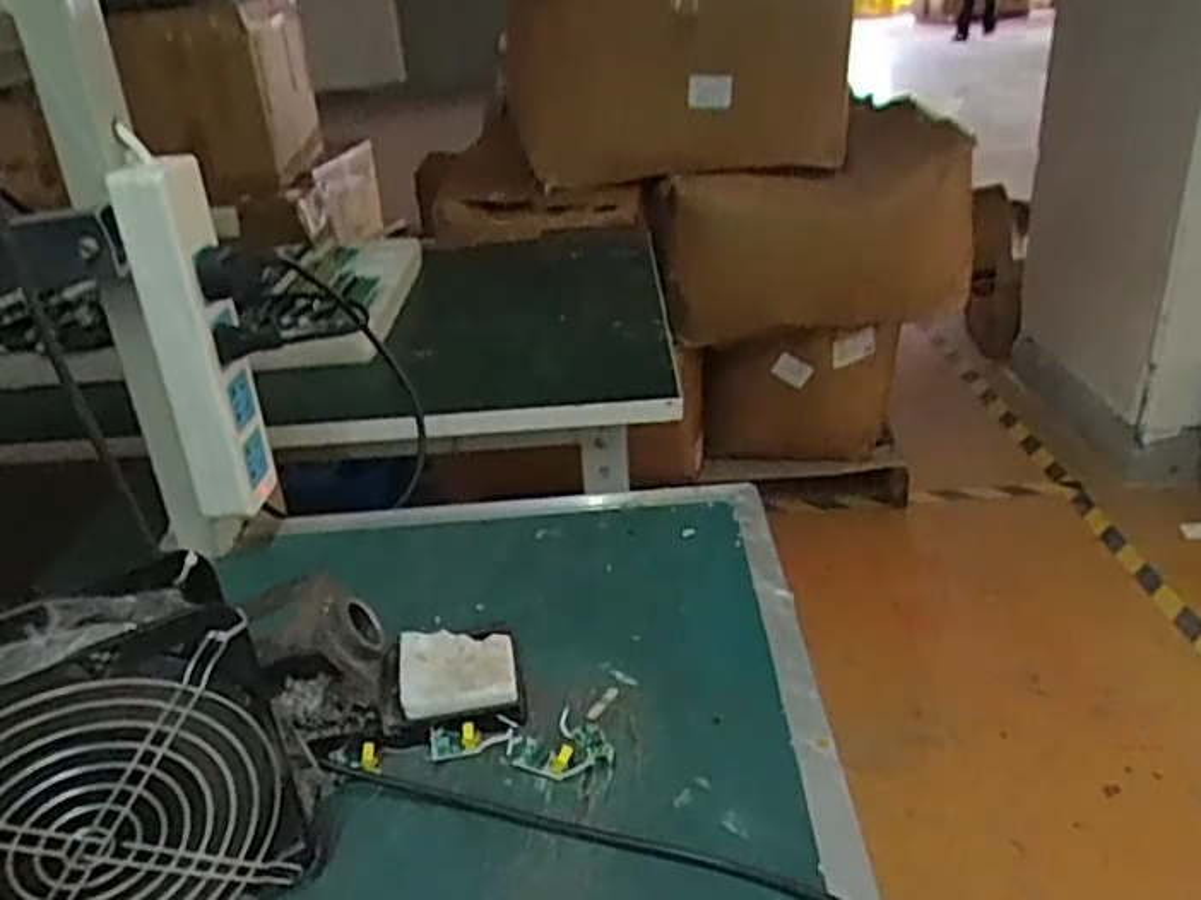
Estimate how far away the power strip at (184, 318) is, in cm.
60.9
